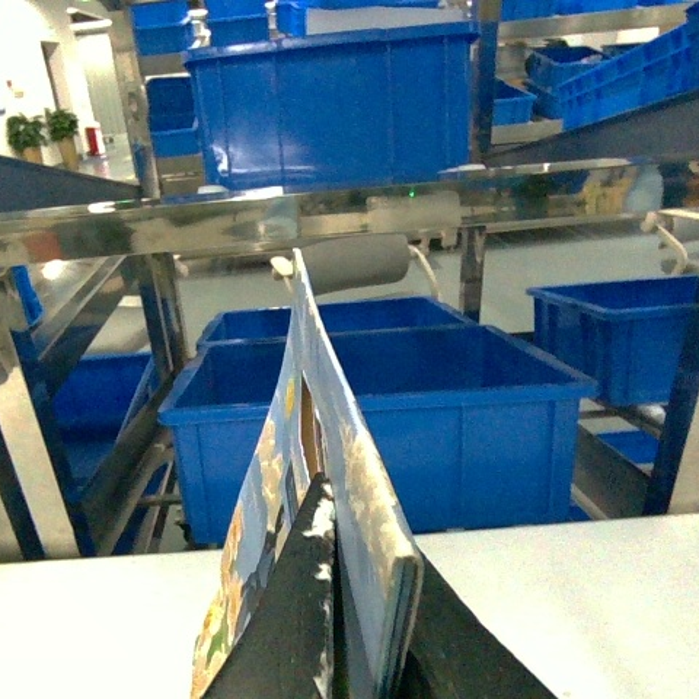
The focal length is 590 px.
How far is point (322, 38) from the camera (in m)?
0.671
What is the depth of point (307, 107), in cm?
70.1
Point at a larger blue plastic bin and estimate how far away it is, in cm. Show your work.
Location: (382, 120)
Endpoints: (199, 123), (469, 99)
Size in pixels = sqrt((469 - 199)^2 + (123 - 99)^2) = 271 px
True size ≈ 32.2 cm
Distance = focal length * true size / size in pixels = 590 * 32.2 / 271 = 70.1 cm
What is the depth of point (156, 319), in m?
1.230
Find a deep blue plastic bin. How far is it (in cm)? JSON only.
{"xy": [619, 331], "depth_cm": 96.5}
